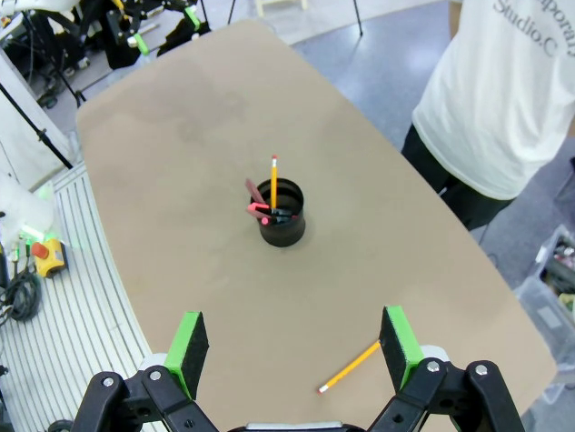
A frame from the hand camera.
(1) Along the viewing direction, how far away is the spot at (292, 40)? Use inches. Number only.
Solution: 89
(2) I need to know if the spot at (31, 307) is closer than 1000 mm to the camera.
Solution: Yes.
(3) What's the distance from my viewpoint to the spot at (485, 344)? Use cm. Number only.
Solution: 47
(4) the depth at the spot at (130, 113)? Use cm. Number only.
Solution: 75
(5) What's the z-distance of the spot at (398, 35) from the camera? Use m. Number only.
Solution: 2.25
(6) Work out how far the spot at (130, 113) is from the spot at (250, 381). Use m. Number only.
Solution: 0.68
